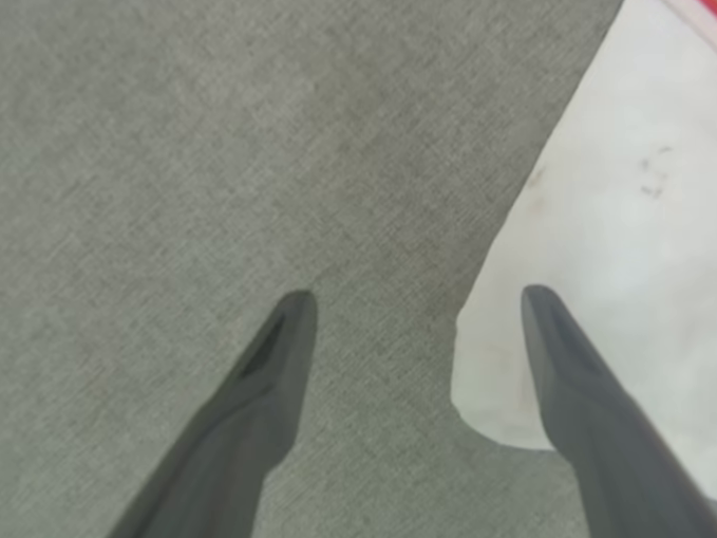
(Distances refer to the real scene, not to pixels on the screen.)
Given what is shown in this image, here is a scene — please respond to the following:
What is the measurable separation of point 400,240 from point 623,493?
0.317 ft

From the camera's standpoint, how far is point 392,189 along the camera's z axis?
0.485 ft

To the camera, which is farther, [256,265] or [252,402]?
[256,265]

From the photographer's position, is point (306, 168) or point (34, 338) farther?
point (34, 338)

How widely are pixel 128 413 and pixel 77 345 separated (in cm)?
2.6

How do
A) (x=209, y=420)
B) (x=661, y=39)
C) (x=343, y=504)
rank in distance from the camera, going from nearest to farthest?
(x=209, y=420) < (x=661, y=39) < (x=343, y=504)

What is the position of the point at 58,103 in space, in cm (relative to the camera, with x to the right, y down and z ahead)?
(-9.1, -5.1, 17.2)

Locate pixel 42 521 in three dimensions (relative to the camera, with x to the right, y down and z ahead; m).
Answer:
(-0.098, 0.079, 0.176)

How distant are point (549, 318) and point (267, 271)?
90 millimetres

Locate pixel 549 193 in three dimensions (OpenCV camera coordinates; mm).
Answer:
(52, -21, 136)

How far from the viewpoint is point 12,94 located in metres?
0.18

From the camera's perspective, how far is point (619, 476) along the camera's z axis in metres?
0.06

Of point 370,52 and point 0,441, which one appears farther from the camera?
point 0,441

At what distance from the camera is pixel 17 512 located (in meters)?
0.18

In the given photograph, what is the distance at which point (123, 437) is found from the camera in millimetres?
168

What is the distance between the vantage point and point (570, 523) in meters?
0.14

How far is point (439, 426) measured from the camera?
14.8cm

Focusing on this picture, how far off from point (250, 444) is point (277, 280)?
8.1 centimetres

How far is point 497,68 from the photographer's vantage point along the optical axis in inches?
5.54

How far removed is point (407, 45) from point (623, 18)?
6.1 centimetres

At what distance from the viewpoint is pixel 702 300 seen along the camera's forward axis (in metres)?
0.13

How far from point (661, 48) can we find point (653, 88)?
1.1 cm

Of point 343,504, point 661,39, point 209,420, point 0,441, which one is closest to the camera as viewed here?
point 209,420
